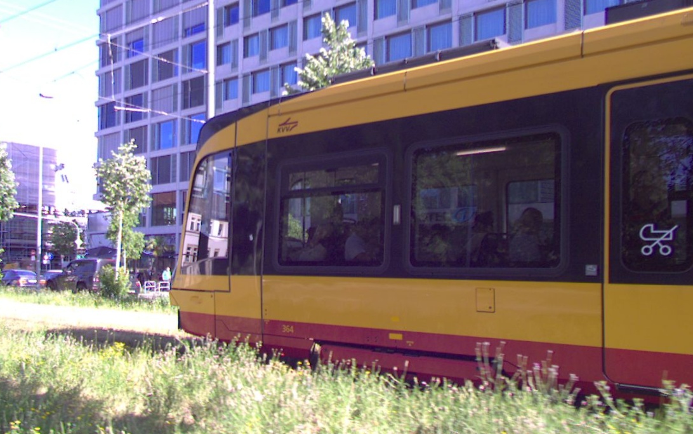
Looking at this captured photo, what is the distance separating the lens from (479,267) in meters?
5.97

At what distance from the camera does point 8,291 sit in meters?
24.7

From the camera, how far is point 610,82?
5.60 metres

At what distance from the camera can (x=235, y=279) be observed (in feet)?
24.9

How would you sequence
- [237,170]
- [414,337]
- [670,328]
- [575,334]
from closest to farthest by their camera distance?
[670,328], [575,334], [414,337], [237,170]

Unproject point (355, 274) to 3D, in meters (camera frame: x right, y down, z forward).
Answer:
(0.08, 0.58, 6.68)

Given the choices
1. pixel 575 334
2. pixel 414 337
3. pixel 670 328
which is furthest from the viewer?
pixel 414 337

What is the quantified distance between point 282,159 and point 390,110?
145cm

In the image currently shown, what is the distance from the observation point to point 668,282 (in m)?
5.13

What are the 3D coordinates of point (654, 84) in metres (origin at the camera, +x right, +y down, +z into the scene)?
(2.36, -0.99, 5.32)

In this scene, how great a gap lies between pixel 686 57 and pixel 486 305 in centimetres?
244

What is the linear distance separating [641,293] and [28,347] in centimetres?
785

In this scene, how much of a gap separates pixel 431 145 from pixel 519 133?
93 cm

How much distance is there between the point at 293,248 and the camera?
7318 millimetres

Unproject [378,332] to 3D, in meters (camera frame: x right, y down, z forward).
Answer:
(0.32, 1.14, 6.48)

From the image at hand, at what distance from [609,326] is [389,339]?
200 cm

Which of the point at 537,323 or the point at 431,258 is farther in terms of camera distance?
the point at 431,258

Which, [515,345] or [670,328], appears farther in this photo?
[515,345]

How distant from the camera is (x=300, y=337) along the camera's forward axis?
7.02 meters

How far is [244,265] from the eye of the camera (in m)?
7.55

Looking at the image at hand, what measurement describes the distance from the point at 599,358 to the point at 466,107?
94.6 inches

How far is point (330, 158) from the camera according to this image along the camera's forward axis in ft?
23.0

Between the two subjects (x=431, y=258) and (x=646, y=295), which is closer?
(x=646, y=295)
